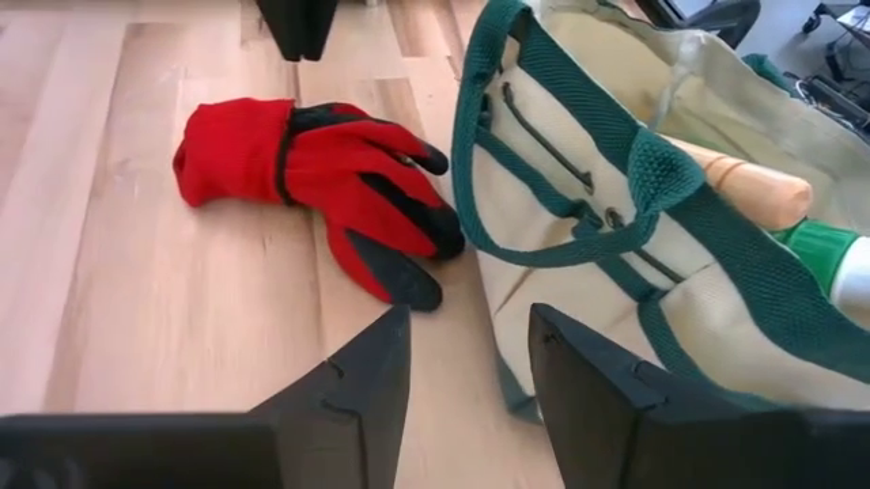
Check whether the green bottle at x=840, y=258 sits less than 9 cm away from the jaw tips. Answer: No
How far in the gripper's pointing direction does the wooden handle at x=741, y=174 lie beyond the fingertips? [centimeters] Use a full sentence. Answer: The approach-axis offset between the TCP and the wooden handle at x=741, y=174 is 4.1 cm.
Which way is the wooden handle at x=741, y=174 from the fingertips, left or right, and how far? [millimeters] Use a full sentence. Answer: In the left-right direction, the wooden handle at x=741, y=174 is displaced from the claw by 87 mm right.
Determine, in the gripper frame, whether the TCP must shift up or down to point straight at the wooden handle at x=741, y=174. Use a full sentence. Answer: To aim directly at the wooden handle at x=741, y=174, the end effector must shift, in its own frame, up.
